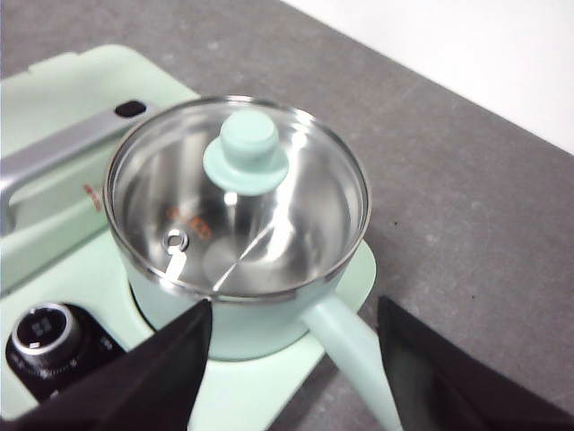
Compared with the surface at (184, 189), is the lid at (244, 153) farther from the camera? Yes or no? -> no
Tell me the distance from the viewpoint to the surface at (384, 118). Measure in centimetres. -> About 55.6 cm from the camera.
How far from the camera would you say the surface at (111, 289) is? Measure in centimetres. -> Approximately 28.5 cm.
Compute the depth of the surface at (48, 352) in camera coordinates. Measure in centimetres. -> Looks like 23.6 cm.
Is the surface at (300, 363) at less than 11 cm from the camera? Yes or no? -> no
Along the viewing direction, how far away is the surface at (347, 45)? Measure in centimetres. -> Somewhere near 66.5 cm.
